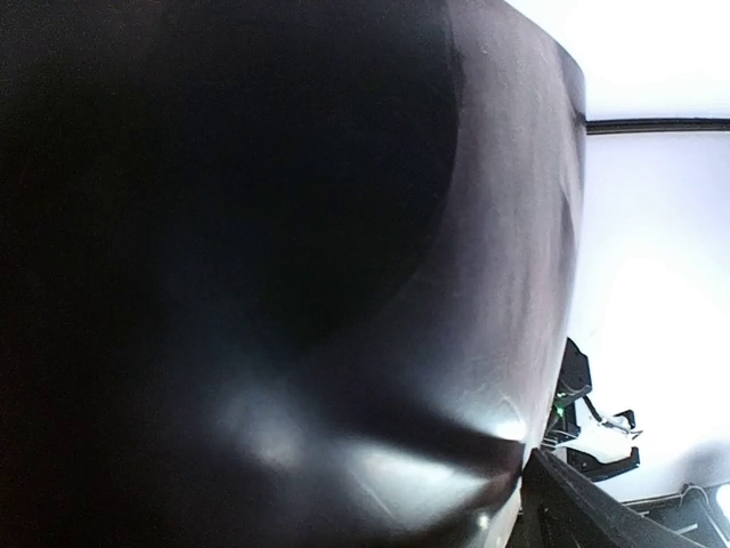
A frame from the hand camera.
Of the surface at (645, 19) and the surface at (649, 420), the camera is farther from the surface at (649, 420).
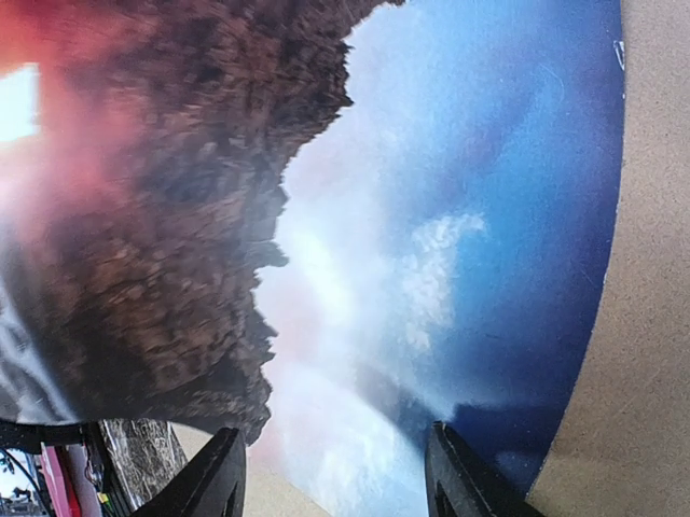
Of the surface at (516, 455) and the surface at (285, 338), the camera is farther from the surface at (285, 338).
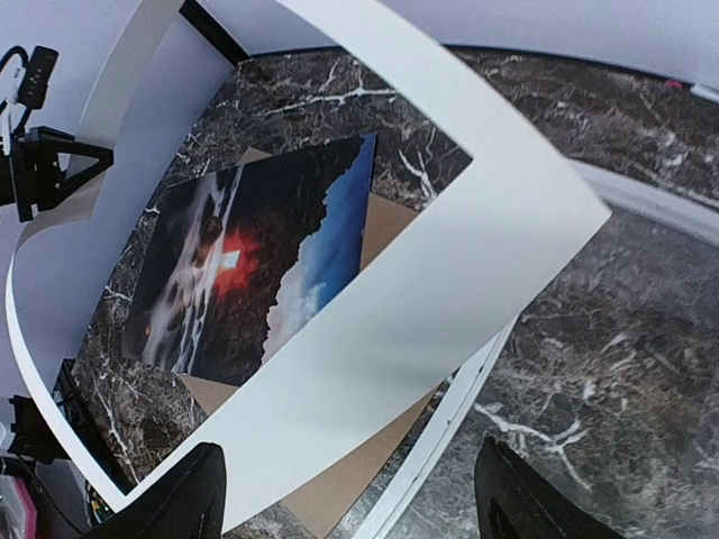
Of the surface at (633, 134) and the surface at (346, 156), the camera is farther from the surface at (346, 156).
